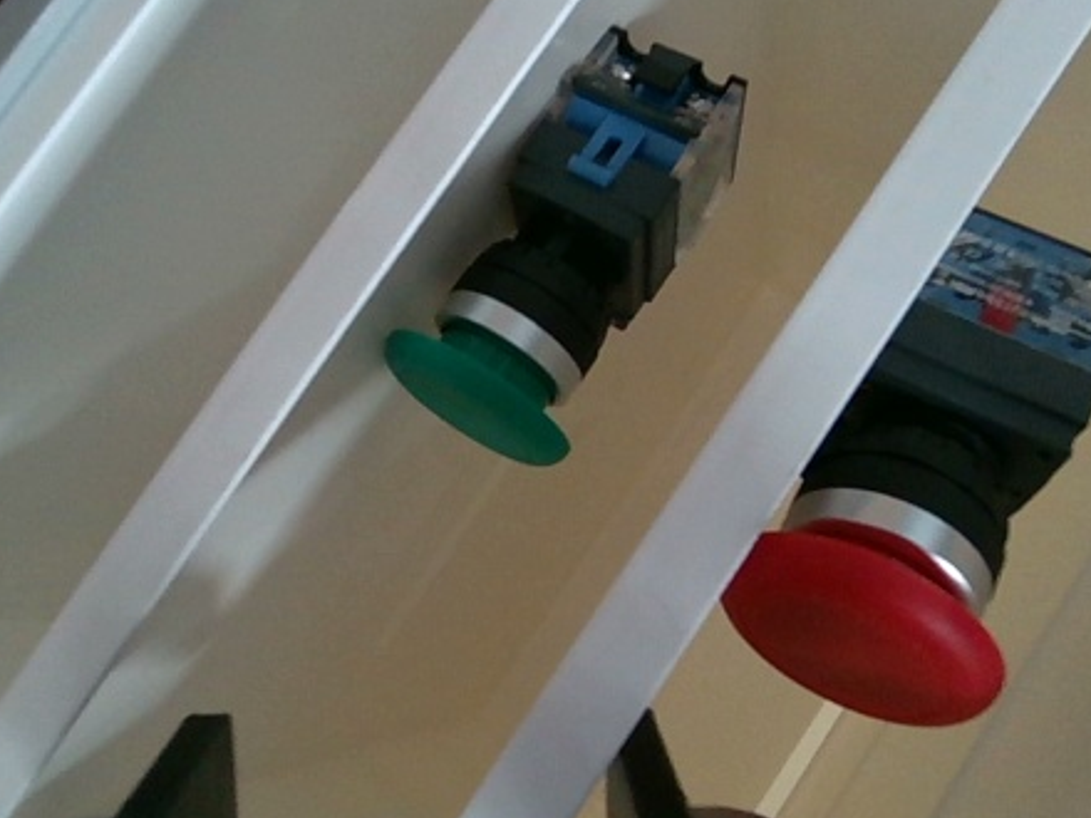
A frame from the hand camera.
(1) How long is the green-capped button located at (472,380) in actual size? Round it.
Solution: 3 centimeters.
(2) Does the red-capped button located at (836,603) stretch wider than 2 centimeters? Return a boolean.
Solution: True
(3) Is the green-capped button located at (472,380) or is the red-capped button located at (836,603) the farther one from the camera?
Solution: The green-capped button.
